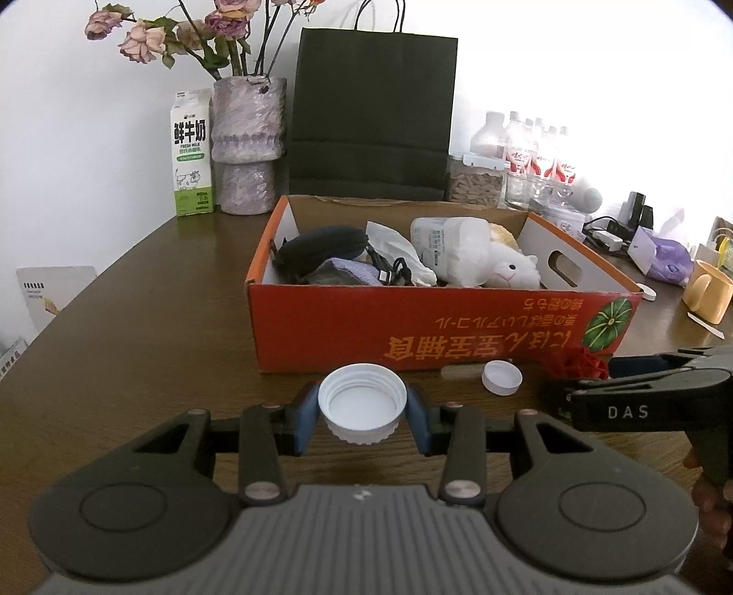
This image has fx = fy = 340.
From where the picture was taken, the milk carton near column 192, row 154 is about 50.3 centimeters away.
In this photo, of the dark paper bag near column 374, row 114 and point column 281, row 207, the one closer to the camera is point column 281, row 207.
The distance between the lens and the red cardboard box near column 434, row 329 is 22.1 centimeters.
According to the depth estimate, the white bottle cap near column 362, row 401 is 14.7 centimeters from the camera.
